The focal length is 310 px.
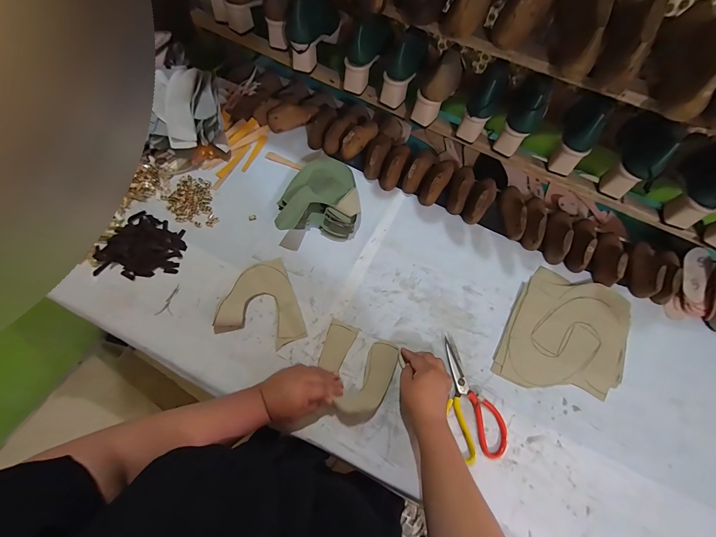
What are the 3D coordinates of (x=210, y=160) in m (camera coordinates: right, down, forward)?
(-0.368, -0.269, 0.770)

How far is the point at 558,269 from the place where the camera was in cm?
69.4

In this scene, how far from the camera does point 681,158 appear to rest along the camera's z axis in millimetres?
599

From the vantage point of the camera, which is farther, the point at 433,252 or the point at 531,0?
the point at 433,252

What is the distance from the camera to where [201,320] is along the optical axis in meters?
0.616

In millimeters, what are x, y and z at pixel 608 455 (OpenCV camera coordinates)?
(435, 324, 535)

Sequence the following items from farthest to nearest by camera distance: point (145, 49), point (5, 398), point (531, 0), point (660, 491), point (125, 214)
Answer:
1. point (5, 398)
2. point (145, 49)
3. point (125, 214)
4. point (660, 491)
5. point (531, 0)

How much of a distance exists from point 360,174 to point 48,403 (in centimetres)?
160.4

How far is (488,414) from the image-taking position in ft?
1.821

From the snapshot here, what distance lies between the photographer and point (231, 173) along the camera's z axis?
0.760 m

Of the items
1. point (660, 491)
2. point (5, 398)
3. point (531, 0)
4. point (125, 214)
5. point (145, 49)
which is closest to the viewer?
point (531, 0)

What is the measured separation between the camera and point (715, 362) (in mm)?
593

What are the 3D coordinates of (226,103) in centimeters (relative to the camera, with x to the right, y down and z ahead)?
(-33.5, -41.9, 78.5)

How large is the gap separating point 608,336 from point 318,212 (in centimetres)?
65.2

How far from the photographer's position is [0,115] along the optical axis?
1.992 ft

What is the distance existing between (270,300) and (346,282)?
16.0 centimetres

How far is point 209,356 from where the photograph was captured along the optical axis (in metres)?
0.585

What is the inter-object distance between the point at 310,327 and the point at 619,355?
23.78 inches

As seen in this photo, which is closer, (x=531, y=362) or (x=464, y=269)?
(x=531, y=362)

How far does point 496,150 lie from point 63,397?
71.69 inches

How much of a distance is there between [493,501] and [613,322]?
16.52 inches

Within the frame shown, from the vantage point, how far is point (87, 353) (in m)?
1.351
